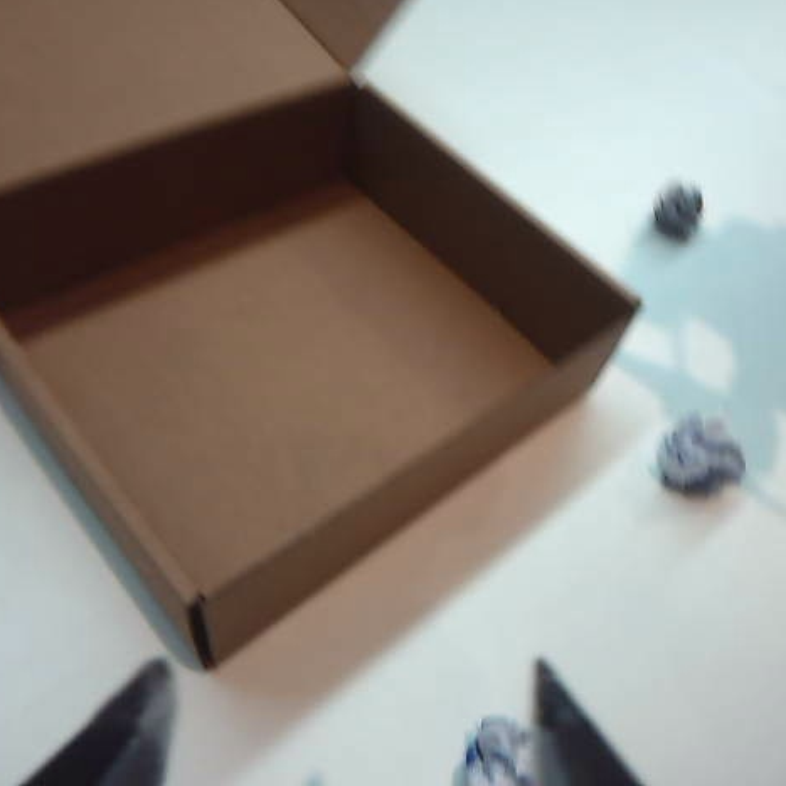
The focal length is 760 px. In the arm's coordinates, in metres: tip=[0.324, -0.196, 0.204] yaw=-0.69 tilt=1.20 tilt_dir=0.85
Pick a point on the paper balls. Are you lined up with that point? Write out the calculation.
Paper balls: at (493, 754)
Going straight down, the gripper lands: below the image
Gap right in the image ≈ 0.050 m
Gap up in the image ≈ 0.038 m
Image right, in the arm's axes = (cos(yaw), sin(yaw)) = (cos(-0.69), sin(-0.69)) = (0.771, -0.637)
Image up, in the arm's axes = (-sin(yaw), cos(yaw)) = (0.637, 0.771)
Move = gap right × image right + gap up × image up = 0.050 × (0.771, -0.637) + 0.038 × (0.637, 0.771) = (0.063, -0.003) m
Goal = tip + move = (0.324, -0.196) + (0.063, -0.003) = (0.387, -0.199) m
Length of the move = √(0.063² + (-0.003)²) = 0.063 m
Lined up (within 0.02 m)? 0.063 ≥ 0.02, so no
